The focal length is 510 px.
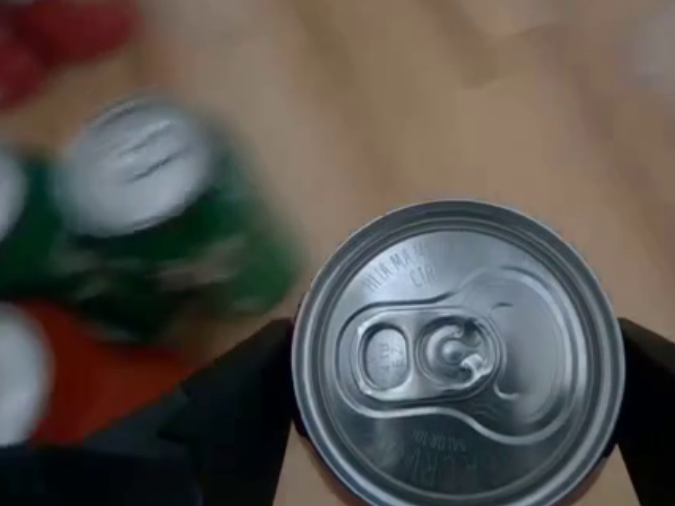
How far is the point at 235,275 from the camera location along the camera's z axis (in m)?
0.231

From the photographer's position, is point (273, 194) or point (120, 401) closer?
point (120, 401)

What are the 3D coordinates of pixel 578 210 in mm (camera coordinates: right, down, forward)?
(139, -25, 283)

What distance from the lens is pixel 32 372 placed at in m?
0.174

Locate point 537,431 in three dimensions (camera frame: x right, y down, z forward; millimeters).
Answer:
(32, 29, 80)

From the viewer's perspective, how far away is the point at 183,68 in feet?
1.193

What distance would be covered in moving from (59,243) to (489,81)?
257 mm

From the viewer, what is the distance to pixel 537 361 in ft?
0.275

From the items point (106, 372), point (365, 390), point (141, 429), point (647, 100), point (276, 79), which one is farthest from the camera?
point (276, 79)

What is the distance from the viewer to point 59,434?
0.589ft

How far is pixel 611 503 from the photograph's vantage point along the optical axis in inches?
9.22

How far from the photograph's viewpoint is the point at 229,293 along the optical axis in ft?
0.820

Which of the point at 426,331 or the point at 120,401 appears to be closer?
the point at 426,331

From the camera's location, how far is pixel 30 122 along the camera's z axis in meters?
0.369

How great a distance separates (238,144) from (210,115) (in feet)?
0.102

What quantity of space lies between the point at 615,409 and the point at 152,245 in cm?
15.6

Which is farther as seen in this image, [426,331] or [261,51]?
[261,51]

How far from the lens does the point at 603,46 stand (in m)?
0.315

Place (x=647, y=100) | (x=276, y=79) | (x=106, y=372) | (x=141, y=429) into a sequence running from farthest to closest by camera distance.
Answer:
(x=276, y=79), (x=647, y=100), (x=106, y=372), (x=141, y=429)

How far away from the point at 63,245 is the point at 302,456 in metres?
0.152

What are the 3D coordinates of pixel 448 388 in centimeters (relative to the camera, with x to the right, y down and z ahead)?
(1.9, 2.2, 8.3)

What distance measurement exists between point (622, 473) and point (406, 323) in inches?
8.61

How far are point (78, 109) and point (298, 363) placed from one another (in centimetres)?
34.5
